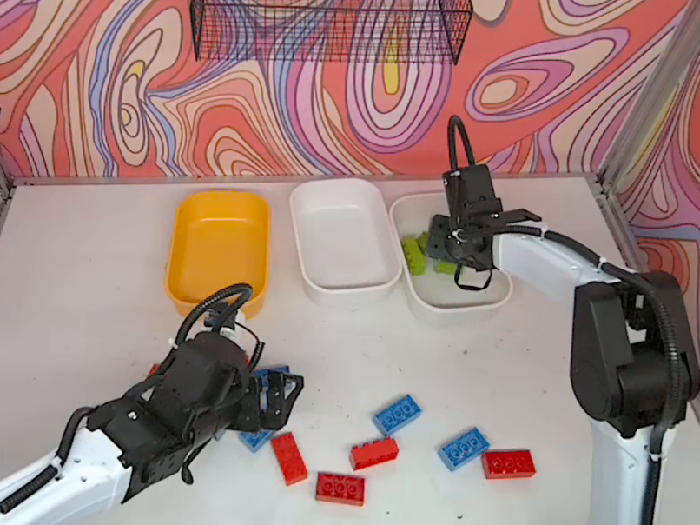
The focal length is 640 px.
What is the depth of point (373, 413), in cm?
92.3
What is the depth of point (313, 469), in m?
0.869
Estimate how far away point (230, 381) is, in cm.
64.7
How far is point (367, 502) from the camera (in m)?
0.852
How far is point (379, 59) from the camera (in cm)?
110.3
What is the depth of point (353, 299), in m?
1.069
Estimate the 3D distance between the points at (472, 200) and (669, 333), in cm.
31.1
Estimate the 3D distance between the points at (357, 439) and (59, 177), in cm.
79.2
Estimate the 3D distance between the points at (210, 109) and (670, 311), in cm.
82.1
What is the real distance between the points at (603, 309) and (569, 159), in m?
0.792
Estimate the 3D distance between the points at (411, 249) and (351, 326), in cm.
17.3
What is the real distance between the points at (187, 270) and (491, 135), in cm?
62.9
